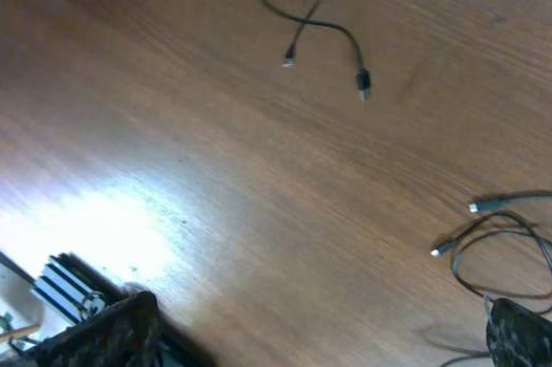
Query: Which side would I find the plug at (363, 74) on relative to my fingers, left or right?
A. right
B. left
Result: A
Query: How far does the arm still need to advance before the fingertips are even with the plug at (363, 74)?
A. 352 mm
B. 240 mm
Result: A
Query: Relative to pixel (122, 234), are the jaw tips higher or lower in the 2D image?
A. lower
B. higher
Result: A
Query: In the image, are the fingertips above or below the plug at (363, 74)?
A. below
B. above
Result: A
